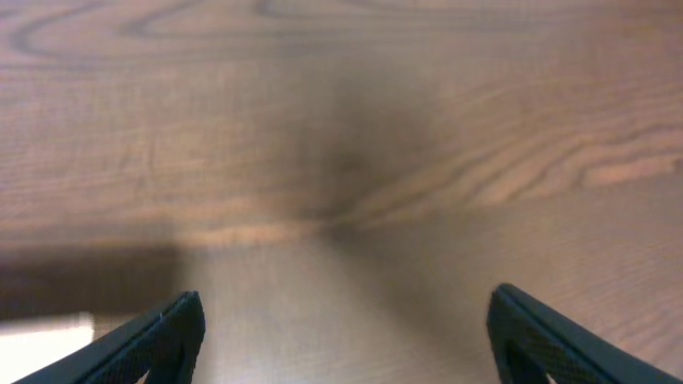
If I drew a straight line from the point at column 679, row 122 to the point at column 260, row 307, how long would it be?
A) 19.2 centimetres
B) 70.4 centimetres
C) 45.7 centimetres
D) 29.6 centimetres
C

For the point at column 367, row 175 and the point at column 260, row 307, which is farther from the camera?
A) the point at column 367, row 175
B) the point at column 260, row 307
A

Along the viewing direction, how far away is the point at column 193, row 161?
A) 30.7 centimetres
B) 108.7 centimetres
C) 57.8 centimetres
A

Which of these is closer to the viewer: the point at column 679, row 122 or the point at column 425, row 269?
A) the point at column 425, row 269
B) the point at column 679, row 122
A

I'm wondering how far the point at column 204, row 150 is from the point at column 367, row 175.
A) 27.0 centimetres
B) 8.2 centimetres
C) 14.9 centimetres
C

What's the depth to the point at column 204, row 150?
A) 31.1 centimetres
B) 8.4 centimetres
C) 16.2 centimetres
A

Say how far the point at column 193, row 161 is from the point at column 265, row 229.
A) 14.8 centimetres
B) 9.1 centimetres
B

